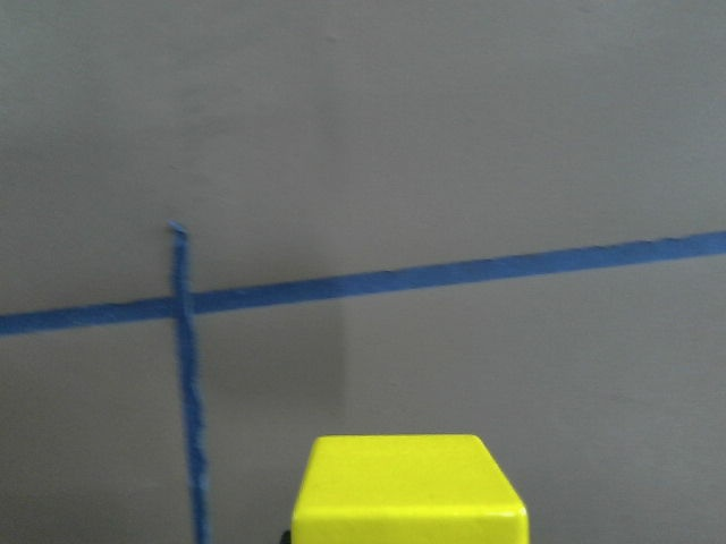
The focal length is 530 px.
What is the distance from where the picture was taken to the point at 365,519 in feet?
0.356

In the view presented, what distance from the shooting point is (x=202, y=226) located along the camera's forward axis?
0.779 ft

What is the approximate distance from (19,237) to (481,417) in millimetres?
225

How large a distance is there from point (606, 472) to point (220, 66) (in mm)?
250

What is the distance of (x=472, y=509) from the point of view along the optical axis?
110 mm

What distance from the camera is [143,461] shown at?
0.242m

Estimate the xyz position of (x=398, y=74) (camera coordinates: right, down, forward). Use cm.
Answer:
(1.5, -8.9, 23.2)

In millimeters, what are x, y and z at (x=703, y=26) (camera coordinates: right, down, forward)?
(148, -108, 227)

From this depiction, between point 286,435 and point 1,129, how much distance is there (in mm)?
190

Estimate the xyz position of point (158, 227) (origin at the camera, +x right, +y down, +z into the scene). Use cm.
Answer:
(-9.3, -2.2, 23.8)

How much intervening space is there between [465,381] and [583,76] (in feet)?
0.471

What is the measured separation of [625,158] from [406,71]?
103 mm

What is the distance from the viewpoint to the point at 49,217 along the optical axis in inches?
9.43

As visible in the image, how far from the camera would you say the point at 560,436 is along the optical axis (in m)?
0.235

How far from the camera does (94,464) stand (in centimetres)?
24.2

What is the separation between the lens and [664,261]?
9.10 inches

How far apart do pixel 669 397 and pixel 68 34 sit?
1.030 ft

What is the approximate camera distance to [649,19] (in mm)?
228
